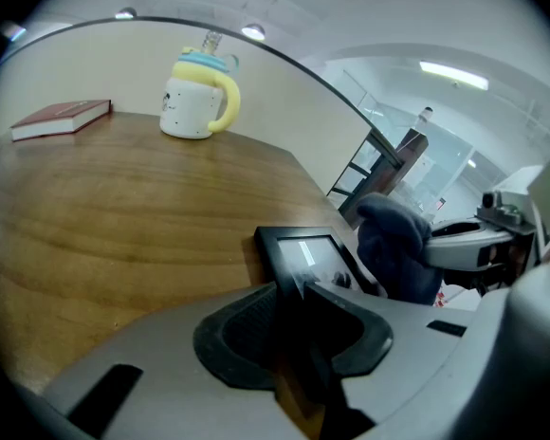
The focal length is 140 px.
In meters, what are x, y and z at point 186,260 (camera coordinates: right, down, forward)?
(-0.071, 0.032, 0.103)

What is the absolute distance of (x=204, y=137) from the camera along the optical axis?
0.861ft

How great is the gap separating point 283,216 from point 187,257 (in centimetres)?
12.4

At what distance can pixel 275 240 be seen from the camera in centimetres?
13.7

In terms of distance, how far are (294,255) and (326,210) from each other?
0.158 metres

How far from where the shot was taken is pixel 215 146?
26.6 cm

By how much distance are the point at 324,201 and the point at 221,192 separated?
20.4 centimetres

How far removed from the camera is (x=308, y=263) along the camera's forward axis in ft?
0.442

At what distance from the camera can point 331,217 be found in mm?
247

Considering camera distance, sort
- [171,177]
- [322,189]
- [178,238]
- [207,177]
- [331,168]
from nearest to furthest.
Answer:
1. [178,238]
2. [171,177]
3. [207,177]
4. [331,168]
5. [322,189]

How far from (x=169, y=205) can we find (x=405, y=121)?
11.511 feet

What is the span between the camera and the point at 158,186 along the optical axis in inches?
5.46

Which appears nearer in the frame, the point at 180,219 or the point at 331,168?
the point at 180,219

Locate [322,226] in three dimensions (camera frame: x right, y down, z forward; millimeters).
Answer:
(75, 10, 215)

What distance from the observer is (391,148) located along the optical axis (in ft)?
2.062

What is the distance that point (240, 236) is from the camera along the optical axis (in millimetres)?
142

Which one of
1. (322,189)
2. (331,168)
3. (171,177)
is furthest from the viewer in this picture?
(322,189)

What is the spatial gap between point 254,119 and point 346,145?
0.381 meters

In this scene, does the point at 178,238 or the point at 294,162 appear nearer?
the point at 178,238

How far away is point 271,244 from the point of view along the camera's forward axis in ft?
0.435

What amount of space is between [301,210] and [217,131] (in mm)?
222

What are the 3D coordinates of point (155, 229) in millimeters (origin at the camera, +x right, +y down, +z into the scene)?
(-105, 9, 107)
